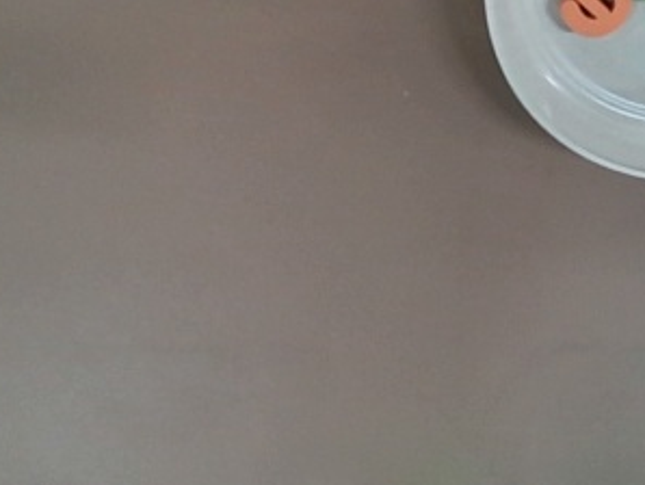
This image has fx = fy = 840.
[request] Depth difference? point column 553, row 410 vs. point column 72, row 31.
[reply] 5.7 inches
[request] Seen from the camera, which is farther off, point column 540, row 392 or point column 241, row 215?
[reply] Point column 540, row 392
[request] Does point column 637, row 369 appear closer to the camera than point column 215, row 176 in this picture? (Y/N)
[reply] N
[request] Give me the depth of point column 76, row 369.
[reply] 18.8 inches
[request] Tell me the distance between point column 76, row 369 and point column 72, row 31.
[reply] 8.2 inches
[request] How much is the distance from point column 553, row 410 to point column 540, row 392?
[reply] 0.7 inches
